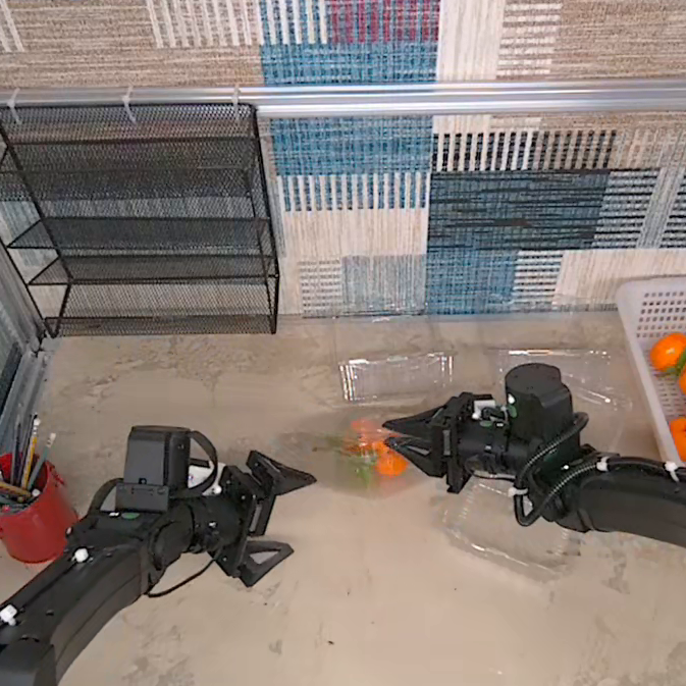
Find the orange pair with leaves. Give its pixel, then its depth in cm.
(672, 351), 110.9 cm
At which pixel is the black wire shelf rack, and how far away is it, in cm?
(126, 220), 112.5 cm
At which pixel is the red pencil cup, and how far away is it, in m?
(19, 493), 0.931 m
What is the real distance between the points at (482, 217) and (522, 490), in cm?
50.2
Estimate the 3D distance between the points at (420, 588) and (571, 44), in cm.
68.2
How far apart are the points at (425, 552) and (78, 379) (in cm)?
58.8
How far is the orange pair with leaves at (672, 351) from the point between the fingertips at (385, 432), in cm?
46.8
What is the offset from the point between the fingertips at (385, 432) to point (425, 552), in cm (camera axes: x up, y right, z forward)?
-15.4, 5.1, 5.9
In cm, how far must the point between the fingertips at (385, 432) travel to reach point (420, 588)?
19.8
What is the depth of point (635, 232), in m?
1.160
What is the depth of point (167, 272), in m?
1.182
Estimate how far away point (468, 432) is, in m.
0.851
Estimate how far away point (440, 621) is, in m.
0.929
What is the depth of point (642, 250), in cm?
118.7
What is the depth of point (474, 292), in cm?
124.2
